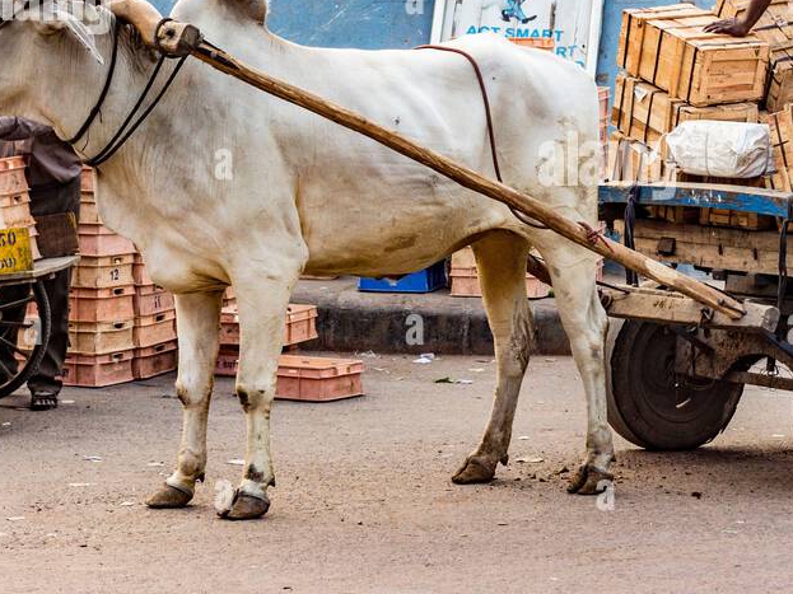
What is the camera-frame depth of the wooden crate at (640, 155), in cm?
1034.4
